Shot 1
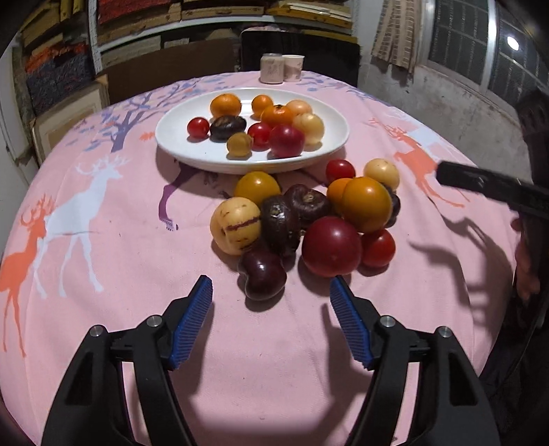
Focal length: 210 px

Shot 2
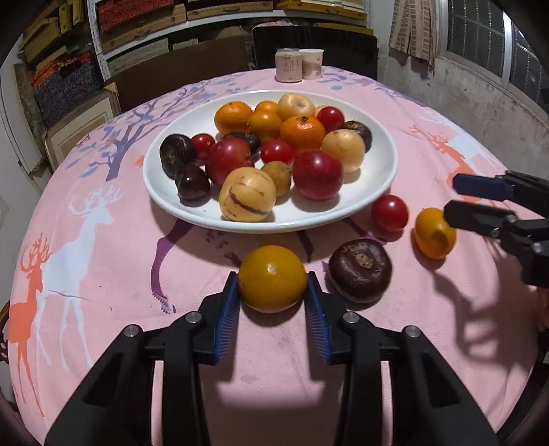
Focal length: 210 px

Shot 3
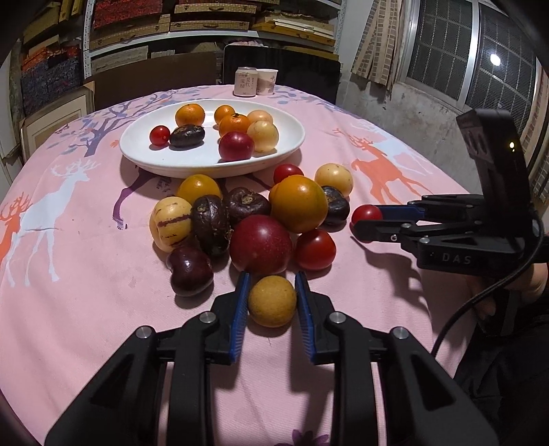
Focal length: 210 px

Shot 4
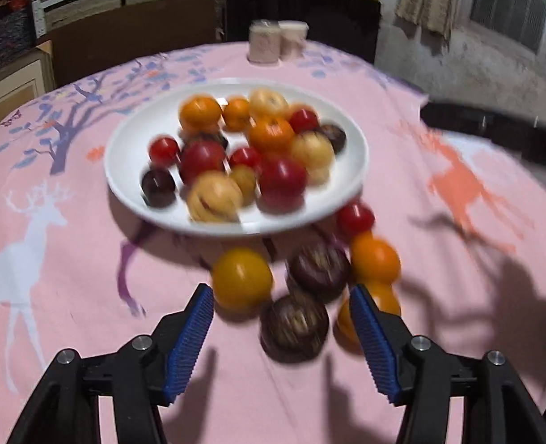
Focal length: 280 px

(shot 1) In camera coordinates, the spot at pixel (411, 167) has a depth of 258 millimeters.
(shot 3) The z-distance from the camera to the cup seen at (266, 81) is 520 millimeters.
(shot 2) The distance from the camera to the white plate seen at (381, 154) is 178 millimeters.
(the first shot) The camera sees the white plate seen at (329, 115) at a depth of 287 millimeters.
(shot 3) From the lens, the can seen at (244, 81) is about 485 millimeters away.
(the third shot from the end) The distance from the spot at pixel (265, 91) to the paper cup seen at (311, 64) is 274 millimeters.
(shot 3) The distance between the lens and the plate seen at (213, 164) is 174 millimeters.
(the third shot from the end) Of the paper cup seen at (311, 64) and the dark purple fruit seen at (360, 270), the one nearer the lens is the dark purple fruit.
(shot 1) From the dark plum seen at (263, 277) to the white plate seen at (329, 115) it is 271 millimeters.
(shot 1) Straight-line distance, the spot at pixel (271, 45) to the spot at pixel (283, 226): 3028 millimeters.
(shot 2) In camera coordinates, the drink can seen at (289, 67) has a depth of 395 millimeters.
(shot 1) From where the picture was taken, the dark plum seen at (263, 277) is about 121 millimeters away.
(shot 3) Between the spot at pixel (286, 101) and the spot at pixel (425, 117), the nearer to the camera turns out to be the spot at pixel (286, 101).
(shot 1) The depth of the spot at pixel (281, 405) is 86 millimeters.
